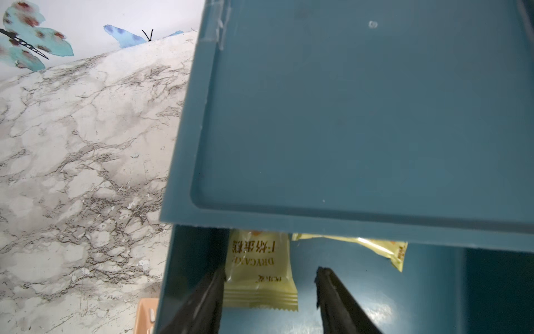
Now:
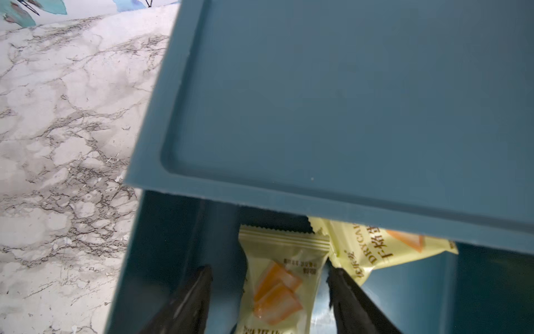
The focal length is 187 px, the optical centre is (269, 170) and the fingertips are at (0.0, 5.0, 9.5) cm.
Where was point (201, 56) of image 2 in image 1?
[218, 101]
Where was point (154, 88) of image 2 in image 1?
[178, 132]
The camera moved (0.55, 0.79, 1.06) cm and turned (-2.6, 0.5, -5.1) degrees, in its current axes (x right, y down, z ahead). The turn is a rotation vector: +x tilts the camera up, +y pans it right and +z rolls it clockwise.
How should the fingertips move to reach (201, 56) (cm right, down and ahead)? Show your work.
Same point in image 1: (218, 101)
Lens distortion: small
With the camera's turn undone = (218, 101) rotated by (2.6, -0.5, 5.1) degrees = (222, 87)
Disparity in y = 87 - 56 = 31 px
Pixels from centre = 87 - 170 = -83 px
Depth = (focal length · move down - pixels from centre · move ahead) / disparity = (187 · 0.79 - (-83) · 1.06) / 31 = (147.73 - (-87.98)) / 31 = 235.71 / 31 = 7.6 cm
Right of the camera ≈ -2.8 cm
Down from the camera ≈ -4.3 cm
From the fingertips = (right, down, depth) - fingertips = (-2.8, -4.3, 7.6) - (0.0, 5.0, 9.5) = (-2.8, -9.3, -1.9) cm
Is that point where the fingertips would close? no
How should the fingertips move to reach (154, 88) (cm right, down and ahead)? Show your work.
Same point in image 1: (178, 132)
Lens distortion: small
With the camera's turn undone = (178, 132) rotated by (2.6, -0.5, 5.1) degrees = (179, 115)
Disparity in y = 115 - 88 = 27 px
Pixels from centre = 115 - 170 = -55 px
Depth = (focal length · move down - pixels from centre · move ahead) / disparity = (187 · 0.79 - (-55) · 1.06) / 27 = (147.73 - (-58.3)) / 27 = 206.03 / 27 = 7.6 cm
Right of the camera ≈ -4.7 cm
Down from the camera ≈ -3.1 cm
From the fingertips = (right, down, depth) - fingertips = (-4.7, -3.1, 7.6) - (0.0, 5.0, 9.5) = (-4.7, -8.1, -1.9) cm
Is that point where the fingertips would close? no
